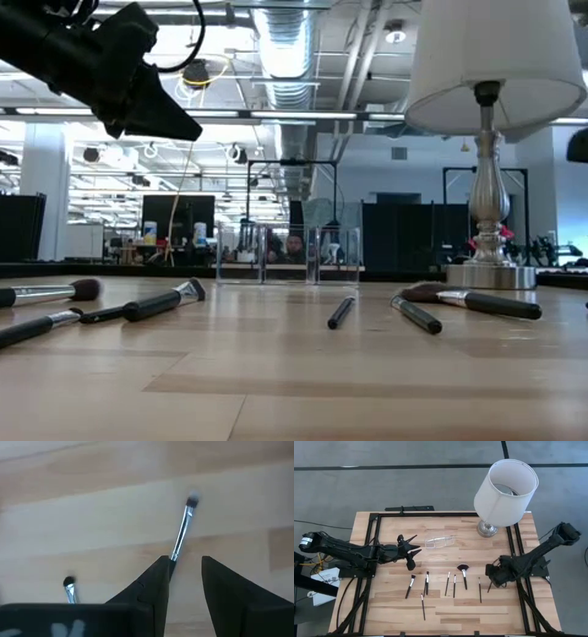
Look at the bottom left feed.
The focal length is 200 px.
In the gripper's frame, the thin brush at <183, 530> sits relative to its pointing line, up or down, at 0.2 centimetres up.
For the fingertips to be even with the thin brush at <183, 530>, the arm must advance 4.2 centimetres.
